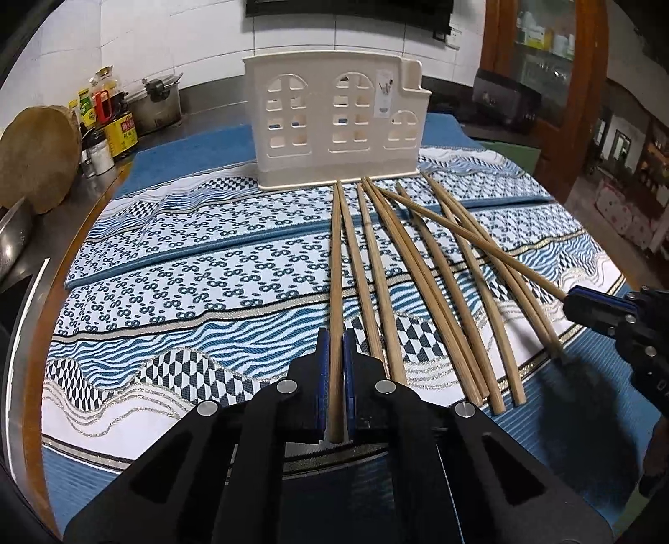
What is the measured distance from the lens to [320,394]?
81 millimetres

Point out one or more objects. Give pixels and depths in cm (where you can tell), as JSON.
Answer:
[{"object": "cream house-shaped utensil holder", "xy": [338, 129], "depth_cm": 22.6}, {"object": "patterned blue-and-white cloth", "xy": [175, 268], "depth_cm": 18.2}, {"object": "round wooden chopping block", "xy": [37, 159]}]

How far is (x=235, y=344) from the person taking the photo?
0.472 feet

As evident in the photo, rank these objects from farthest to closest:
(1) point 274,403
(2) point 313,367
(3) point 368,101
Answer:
(3) point 368,101 > (2) point 313,367 > (1) point 274,403

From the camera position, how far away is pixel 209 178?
0.28 meters

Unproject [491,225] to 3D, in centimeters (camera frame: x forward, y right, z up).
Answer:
(23.5, 16.4, 4.8)

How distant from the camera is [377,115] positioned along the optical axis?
0.732 feet

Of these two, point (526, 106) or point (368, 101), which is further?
point (526, 106)

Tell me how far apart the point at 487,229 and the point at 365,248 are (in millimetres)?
139

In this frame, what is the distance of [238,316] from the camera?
0.516ft

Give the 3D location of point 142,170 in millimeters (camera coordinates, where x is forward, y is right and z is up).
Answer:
(323, -334, 172)

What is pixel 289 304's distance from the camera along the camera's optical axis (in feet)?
0.54

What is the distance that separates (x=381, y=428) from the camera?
0.217ft

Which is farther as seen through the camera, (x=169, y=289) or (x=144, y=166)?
(x=144, y=166)

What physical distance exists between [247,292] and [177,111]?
2.948 feet

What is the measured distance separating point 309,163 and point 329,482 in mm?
263

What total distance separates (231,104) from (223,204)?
0.85 metres

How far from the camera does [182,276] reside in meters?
0.18
